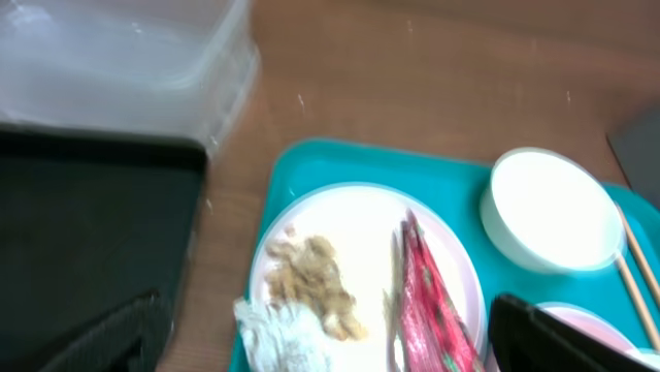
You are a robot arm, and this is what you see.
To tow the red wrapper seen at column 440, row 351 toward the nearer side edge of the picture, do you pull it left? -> no
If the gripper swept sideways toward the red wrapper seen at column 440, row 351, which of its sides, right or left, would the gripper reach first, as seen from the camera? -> left
